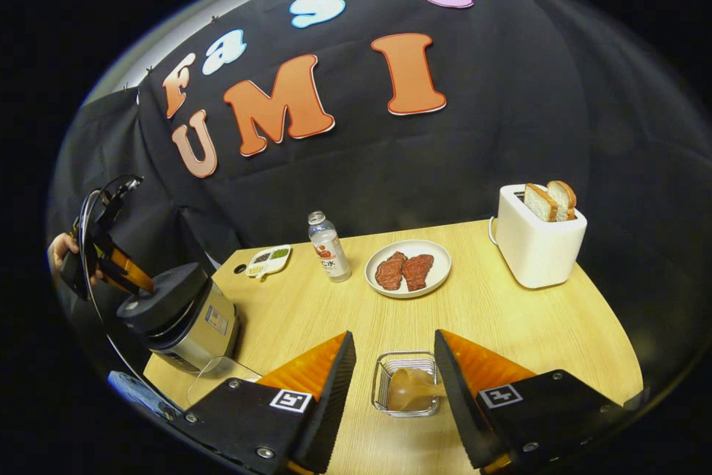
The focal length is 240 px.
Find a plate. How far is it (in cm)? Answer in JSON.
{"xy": [414, 248], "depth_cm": 59.8}
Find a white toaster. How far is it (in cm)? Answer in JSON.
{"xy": [537, 242], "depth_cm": 33.6}
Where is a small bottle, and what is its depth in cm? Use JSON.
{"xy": [323, 237], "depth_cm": 50.2}
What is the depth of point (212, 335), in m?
0.315
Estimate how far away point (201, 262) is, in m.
0.954
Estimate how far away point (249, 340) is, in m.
0.412
